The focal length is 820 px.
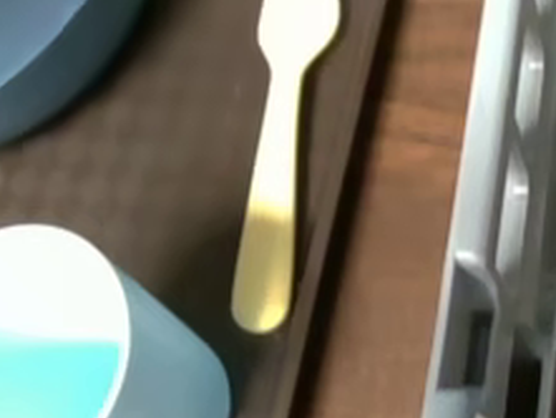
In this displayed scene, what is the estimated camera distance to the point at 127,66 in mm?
379

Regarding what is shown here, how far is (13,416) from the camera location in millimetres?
268

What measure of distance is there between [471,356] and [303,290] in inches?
4.78

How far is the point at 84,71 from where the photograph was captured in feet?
1.162

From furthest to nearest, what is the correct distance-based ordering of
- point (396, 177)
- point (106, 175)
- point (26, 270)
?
point (106, 175), point (396, 177), point (26, 270)

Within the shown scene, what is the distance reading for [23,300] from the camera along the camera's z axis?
10.44 inches

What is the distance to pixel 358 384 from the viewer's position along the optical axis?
27.9 centimetres

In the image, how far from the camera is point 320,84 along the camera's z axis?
33.4cm

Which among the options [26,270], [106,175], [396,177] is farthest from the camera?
[106,175]

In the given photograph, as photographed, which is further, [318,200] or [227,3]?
[227,3]

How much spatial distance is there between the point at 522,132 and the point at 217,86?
0.168 meters

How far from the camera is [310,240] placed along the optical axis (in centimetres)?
30.4

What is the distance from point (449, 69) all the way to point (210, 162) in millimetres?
101

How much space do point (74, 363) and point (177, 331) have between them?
0.043m

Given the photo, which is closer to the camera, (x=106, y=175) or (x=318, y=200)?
(x=318, y=200)

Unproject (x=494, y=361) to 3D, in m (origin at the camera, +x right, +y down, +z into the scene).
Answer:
(0.053, 0.037, 0.193)

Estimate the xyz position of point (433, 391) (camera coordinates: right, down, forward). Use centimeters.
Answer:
(3.3, 3.8, 16.8)

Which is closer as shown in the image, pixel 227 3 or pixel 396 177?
pixel 396 177

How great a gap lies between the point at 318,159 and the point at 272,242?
3.8 centimetres

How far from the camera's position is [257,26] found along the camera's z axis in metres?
0.361

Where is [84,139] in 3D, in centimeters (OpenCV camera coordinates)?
(-7.8, -2.8, 37.2)

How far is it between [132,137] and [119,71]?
3.5cm

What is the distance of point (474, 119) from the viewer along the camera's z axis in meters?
0.192
